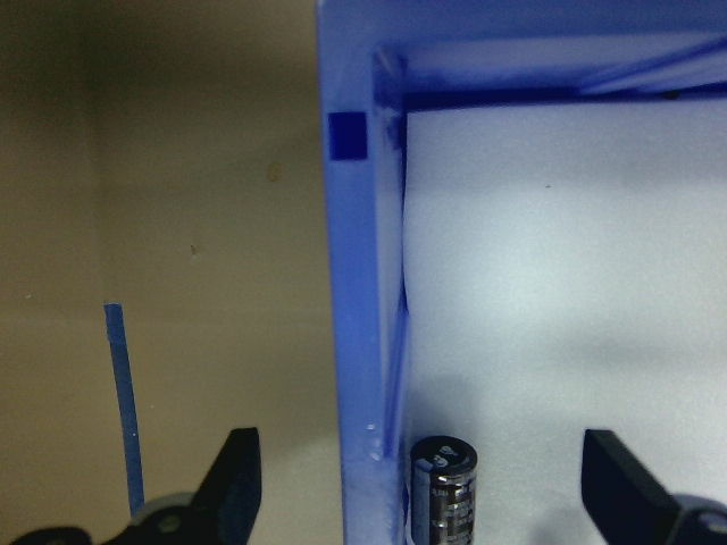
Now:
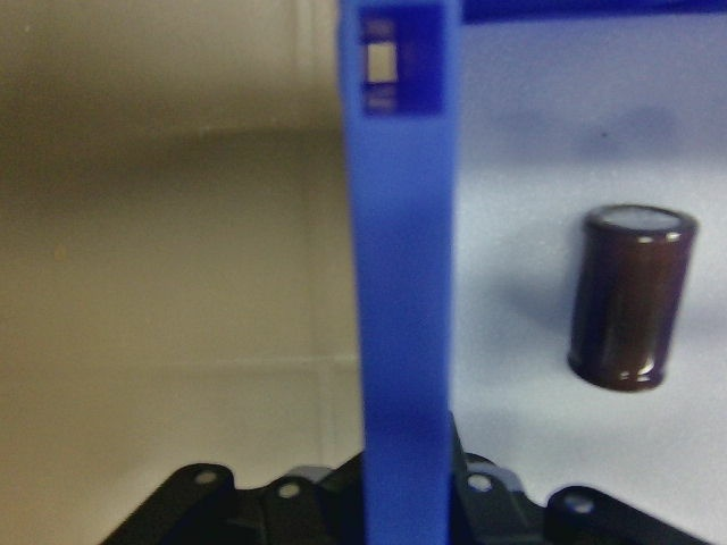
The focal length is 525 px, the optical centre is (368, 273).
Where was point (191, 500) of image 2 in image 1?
on the gripper
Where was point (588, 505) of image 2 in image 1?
on the gripper
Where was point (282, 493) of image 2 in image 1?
on the gripper
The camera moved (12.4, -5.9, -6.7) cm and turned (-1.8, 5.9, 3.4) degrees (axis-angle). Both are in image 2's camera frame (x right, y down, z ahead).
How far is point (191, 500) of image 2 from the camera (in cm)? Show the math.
Same point in image 1: it moves with the camera, so can't triangulate
Depth ~ 10.8 cm
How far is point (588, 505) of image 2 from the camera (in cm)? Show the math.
Same point in image 1: it moves with the camera, so can't triangulate
Depth ~ 11.1 cm
